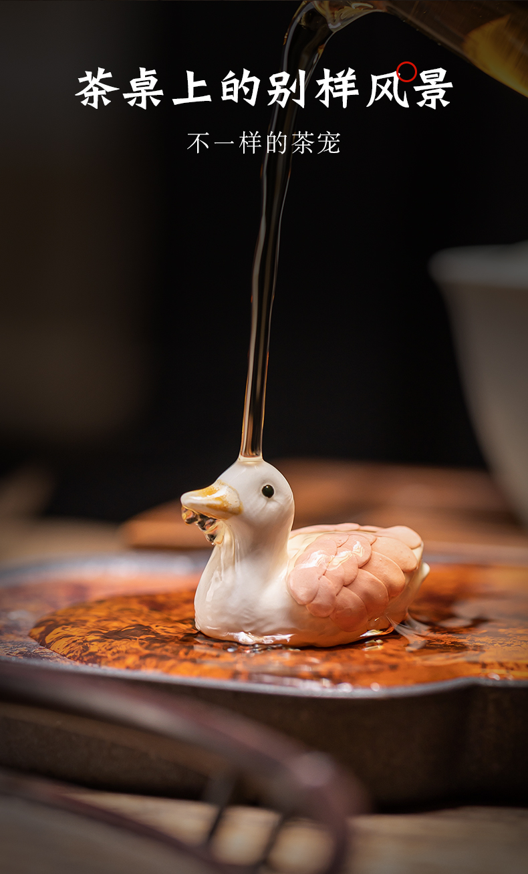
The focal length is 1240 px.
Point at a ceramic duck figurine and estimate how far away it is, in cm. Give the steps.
Pixel: (295, 567)
Opposite edges: (184, 518), (408, 604)
Size in pixels = √((408 - 184)² + (604 - 518)²) = 240 px
Real size ≈ 5.4 cm
Depth = focal length × real size / size in pixels = 1240 × 5.4 / 240 = 27.9 cm
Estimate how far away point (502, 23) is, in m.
0.27
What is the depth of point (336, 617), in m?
0.27
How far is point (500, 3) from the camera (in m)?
0.27
